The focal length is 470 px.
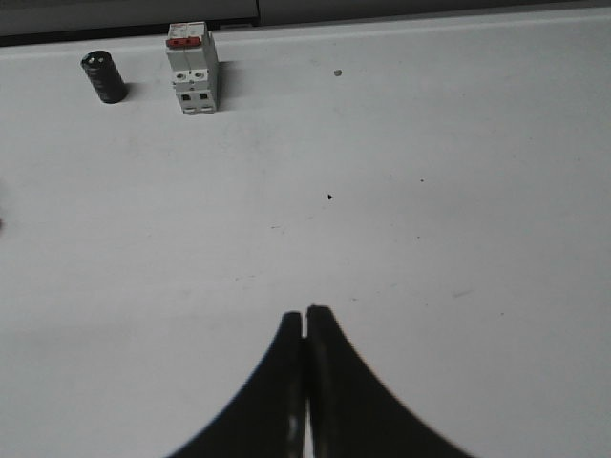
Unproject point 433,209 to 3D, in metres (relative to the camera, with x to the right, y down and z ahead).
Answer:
(0.115, -0.007, 0.413)

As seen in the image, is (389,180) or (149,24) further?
(149,24)

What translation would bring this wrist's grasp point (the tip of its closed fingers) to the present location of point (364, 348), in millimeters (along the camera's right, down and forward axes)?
(43, 65, 232)

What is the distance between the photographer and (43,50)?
56.0 cm

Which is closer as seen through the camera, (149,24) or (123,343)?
(123,343)

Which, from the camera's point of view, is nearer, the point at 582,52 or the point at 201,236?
the point at 201,236

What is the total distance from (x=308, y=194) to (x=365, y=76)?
0.169 meters

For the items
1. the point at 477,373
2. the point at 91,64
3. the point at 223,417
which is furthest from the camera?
the point at 91,64

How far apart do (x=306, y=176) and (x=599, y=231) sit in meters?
0.251

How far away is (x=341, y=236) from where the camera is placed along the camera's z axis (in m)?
0.402

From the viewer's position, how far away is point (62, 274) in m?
0.394

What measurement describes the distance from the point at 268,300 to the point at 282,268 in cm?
2.9

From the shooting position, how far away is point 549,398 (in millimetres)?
323

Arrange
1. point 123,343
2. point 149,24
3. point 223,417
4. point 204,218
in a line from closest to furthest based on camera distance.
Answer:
point 223,417 < point 123,343 < point 204,218 < point 149,24

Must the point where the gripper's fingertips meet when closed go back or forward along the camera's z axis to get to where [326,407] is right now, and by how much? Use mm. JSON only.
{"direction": "back", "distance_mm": 42}

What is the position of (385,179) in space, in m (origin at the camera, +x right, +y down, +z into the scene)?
(0.076, -0.035, 0.433)

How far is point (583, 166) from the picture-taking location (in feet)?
1.415

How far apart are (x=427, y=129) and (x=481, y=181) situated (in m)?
0.078

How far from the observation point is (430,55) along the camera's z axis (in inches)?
20.71

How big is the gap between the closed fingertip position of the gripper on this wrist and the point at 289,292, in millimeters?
261

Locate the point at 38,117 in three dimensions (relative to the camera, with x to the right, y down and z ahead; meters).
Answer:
(-0.278, -0.106, 0.501)

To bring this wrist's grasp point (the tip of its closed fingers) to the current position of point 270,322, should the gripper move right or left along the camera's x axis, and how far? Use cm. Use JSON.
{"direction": "left", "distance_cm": 2.7}

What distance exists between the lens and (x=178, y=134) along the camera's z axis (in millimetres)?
479

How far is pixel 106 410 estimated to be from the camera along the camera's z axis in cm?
33.2

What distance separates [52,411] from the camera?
0.333m

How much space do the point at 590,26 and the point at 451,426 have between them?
0.482 m

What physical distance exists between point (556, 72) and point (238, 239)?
379mm
